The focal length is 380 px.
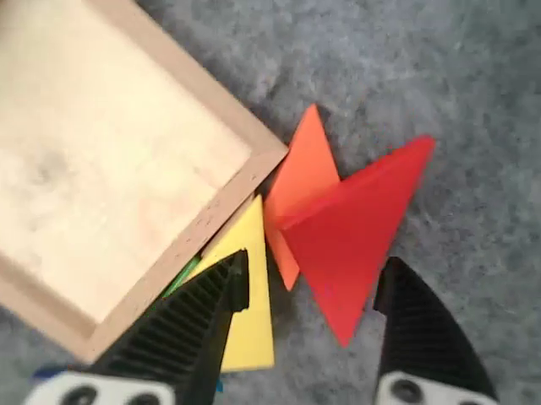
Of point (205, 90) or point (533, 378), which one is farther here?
point (533, 378)

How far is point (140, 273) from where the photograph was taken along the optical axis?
0.17 meters

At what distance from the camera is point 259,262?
158 millimetres

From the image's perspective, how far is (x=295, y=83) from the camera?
15.5 centimetres

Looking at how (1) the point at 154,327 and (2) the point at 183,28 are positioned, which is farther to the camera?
(2) the point at 183,28

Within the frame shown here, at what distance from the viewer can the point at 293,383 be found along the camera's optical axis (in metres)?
0.18

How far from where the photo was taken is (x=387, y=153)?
0.531 ft

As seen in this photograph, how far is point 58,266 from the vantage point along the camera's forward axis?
0.16 metres

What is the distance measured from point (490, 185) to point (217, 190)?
117mm

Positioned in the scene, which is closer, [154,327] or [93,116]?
[154,327]

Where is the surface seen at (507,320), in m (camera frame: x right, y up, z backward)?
(0.113, -0.057, -0.179)

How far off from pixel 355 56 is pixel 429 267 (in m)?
0.10

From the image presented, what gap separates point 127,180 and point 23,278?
0.06m

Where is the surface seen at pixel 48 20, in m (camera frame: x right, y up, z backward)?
(-0.080, 0.065, -0.141)

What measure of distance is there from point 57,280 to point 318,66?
14.1 centimetres

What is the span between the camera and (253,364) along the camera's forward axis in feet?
0.55

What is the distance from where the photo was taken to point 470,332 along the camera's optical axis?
180 mm

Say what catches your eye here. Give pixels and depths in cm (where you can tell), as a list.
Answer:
- orange triangle (304, 173): 15.4 cm
- red triangle (355, 228)
- empty tray (211, 215): 16.1 cm
